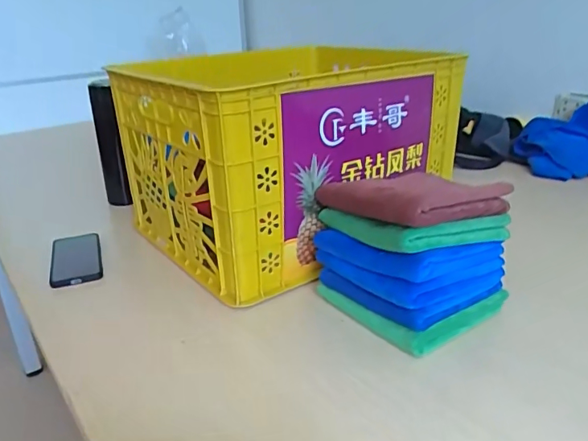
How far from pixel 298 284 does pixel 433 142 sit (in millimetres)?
345

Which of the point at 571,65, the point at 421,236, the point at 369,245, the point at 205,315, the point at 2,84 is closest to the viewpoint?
the point at 421,236

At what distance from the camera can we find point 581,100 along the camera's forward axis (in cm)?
135.3

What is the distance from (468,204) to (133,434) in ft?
1.604

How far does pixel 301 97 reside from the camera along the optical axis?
675 mm

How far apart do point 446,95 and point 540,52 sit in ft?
2.057

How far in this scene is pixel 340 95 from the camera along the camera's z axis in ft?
2.360

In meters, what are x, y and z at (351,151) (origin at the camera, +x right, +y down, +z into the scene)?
(0.083, -0.099, 0.713)

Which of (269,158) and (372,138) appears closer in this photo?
(269,158)

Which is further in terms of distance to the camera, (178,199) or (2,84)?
(2,84)

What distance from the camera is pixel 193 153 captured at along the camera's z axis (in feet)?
2.113

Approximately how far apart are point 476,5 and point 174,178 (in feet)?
2.605

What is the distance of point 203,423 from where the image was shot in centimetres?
59.2

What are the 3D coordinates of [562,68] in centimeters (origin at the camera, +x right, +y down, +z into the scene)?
(71.7, -40.7, 133.7)

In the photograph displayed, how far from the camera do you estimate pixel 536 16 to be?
1195mm

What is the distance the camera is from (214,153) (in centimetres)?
60.1

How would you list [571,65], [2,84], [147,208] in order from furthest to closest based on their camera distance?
[2,84] > [571,65] > [147,208]

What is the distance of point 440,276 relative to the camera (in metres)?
0.566

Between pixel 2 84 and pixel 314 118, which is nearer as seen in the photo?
pixel 314 118

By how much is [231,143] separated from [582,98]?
46.42 inches

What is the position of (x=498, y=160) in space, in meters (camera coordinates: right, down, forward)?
(0.538, -0.158, 1.316)

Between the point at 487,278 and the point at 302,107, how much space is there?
1.096 feet

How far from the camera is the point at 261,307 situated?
0.667 m
